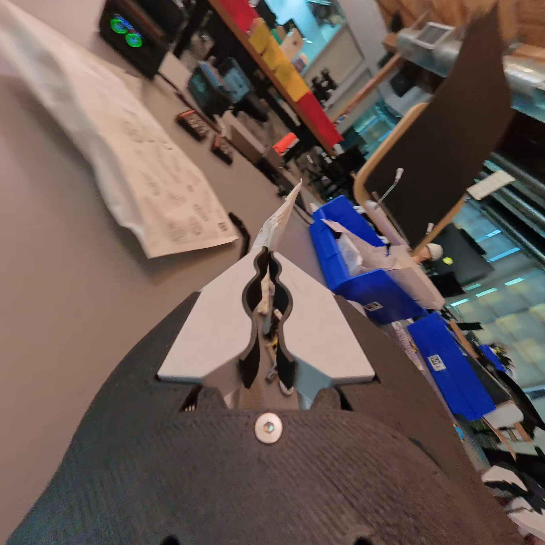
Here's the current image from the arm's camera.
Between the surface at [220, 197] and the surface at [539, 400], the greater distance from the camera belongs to the surface at [539, 400].
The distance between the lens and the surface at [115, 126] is 166 mm.
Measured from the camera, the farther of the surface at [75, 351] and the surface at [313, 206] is the surface at [313, 206].
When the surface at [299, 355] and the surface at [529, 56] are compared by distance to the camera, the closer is the surface at [299, 355].
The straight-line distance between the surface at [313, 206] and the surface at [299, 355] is 663 mm.
